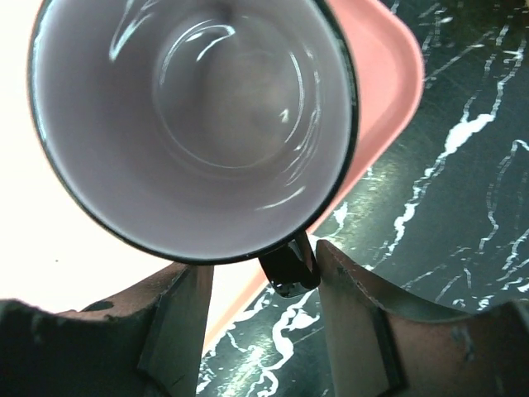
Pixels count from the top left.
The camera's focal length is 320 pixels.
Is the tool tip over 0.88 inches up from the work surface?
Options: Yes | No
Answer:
Yes
